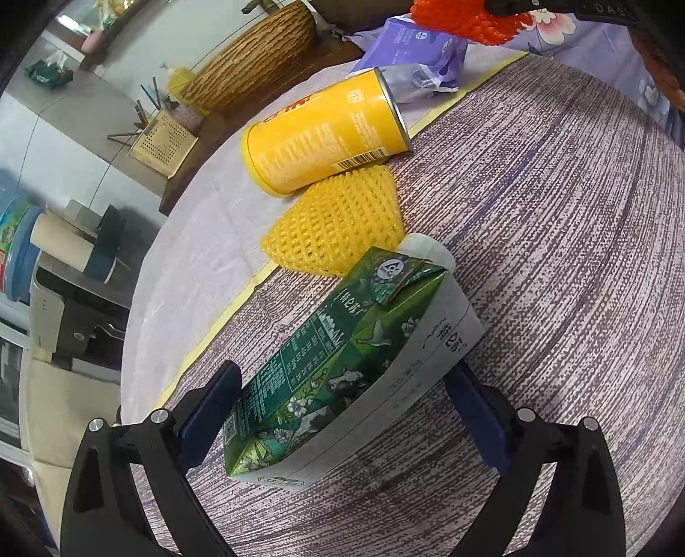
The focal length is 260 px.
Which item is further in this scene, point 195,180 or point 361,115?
point 195,180

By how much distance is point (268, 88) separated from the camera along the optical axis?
1.375ft

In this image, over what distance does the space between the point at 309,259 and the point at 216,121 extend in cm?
64.2

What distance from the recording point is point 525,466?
1.71 inches

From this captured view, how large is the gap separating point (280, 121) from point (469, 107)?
0.501ft

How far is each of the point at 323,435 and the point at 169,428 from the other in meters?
0.054

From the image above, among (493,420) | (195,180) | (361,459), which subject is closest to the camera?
(493,420)

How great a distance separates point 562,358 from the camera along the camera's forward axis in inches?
3.44

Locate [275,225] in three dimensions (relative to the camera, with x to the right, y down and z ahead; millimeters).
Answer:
(-47, -43, 175)

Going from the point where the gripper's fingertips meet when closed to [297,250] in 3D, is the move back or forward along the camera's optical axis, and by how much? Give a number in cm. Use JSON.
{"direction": "forward", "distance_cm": 2.3}

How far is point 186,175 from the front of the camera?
0.470 metres

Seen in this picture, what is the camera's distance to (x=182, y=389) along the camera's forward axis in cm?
20.3

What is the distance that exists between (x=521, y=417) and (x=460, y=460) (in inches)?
1.96

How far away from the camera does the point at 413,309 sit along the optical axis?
0.079m

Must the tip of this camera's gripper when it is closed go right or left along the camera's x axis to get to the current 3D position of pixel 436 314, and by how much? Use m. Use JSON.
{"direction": "right", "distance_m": 0.031}

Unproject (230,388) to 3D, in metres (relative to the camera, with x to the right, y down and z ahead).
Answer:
(-0.048, 0.043, 0.099)

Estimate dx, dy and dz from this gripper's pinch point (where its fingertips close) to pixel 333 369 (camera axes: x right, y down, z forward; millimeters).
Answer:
(-3, -8, -49)

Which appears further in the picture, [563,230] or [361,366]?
[563,230]

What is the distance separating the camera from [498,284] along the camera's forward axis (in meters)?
0.116

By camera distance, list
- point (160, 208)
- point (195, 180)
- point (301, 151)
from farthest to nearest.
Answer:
point (160, 208)
point (195, 180)
point (301, 151)

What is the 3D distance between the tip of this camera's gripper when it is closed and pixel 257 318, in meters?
0.083

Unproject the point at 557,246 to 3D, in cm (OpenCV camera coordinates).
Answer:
(11.3, -2.2, 10.4)

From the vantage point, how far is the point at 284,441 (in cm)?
8.1

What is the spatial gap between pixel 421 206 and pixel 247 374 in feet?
0.533

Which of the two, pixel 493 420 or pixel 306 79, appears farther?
pixel 306 79

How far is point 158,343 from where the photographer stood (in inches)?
9.83

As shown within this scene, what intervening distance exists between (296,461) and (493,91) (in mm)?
297
